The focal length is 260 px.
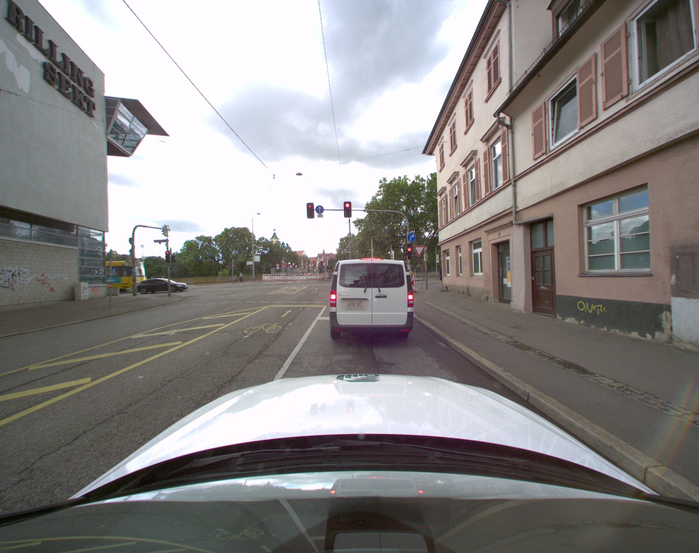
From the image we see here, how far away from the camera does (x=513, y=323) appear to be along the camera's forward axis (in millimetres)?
7388

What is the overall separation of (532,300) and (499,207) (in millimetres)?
3960

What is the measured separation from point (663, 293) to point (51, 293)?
83.1ft

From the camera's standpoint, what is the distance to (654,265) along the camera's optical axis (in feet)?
16.8

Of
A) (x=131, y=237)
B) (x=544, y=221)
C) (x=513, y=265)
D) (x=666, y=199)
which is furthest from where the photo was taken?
(x=131, y=237)

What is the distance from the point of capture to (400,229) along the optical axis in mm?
41278

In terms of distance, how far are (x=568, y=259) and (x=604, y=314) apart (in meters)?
1.68

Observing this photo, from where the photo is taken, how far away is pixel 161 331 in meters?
7.31

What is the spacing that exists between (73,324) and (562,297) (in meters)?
16.4

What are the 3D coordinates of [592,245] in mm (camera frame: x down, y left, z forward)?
(-755, -6113, 6703)

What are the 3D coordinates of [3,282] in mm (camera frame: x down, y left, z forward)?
(370, 16790, 12507)

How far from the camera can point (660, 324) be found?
5.03 m

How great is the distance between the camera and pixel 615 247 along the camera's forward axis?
19.8ft

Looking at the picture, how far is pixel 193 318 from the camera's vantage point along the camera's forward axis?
359 inches

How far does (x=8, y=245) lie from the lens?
42.0ft

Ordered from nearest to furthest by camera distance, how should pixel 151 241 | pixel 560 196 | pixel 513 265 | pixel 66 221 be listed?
pixel 560 196 < pixel 513 265 < pixel 66 221 < pixel 151 241

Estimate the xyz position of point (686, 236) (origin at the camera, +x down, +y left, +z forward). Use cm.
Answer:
(-68, -586, 462)

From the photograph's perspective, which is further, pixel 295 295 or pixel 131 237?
pixel 131 237

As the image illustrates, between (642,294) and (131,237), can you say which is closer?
(642,294)

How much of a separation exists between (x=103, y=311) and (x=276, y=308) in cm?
862

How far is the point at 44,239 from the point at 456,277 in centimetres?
2363

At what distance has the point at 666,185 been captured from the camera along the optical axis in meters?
4.87
